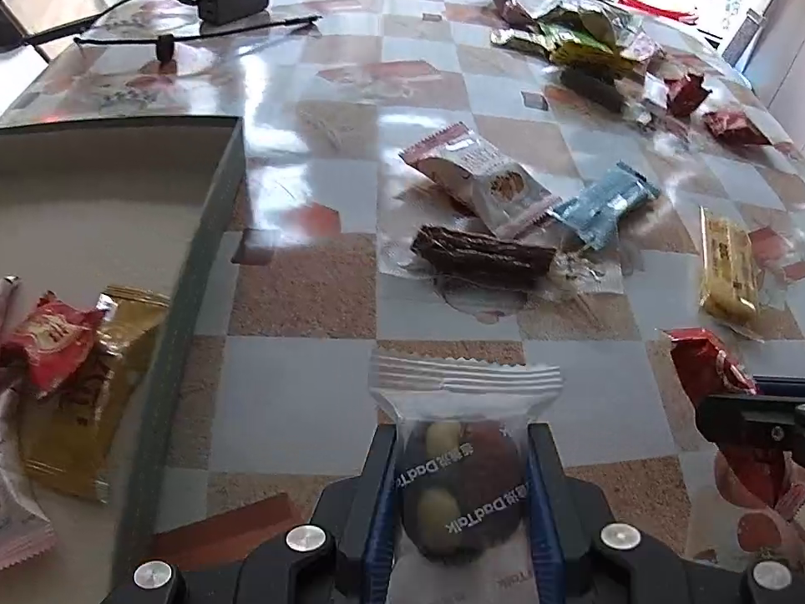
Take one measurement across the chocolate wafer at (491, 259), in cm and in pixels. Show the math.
Physical size: about 6.8 cm
Endpoints: (411, 243), (548, 272)
Size in the image = sqrt((548 - 411)^2 + (272 - 243)^2) = 140 px
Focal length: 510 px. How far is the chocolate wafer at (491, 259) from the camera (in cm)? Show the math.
Depth = focal length * physical size / size in the image = 510 * 6.8 / 140 = 24.8 cm
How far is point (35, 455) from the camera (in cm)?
13.7
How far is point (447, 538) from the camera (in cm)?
10.0
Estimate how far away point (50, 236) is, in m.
0.212
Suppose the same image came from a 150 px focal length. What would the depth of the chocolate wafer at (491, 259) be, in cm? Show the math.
Depth = focal length * physical size / size in the image = 150 * 6.8 / 140 = 7.3 cm
